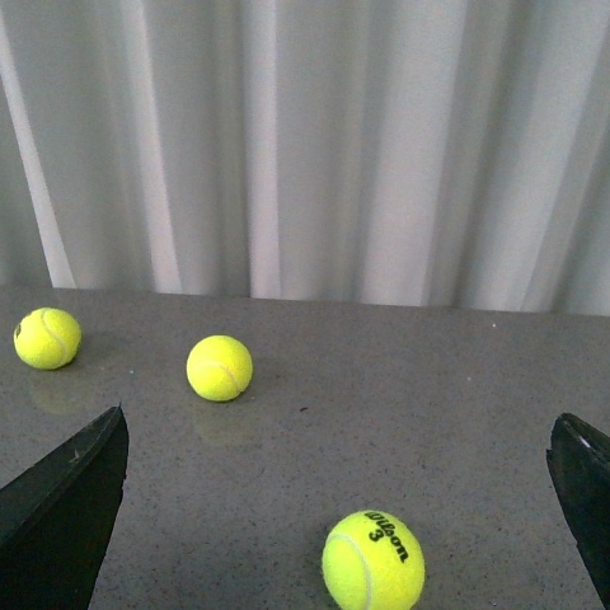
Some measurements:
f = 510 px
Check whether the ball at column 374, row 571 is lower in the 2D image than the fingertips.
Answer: Yes.
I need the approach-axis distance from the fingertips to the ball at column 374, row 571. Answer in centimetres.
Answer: About 11.5cm.
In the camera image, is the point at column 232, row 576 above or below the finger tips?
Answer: In the camera image, the point at column 232, row 576 is below the finger tips.
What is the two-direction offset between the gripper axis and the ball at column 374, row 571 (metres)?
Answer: Shift 0.045m to the right and 0.228m down.
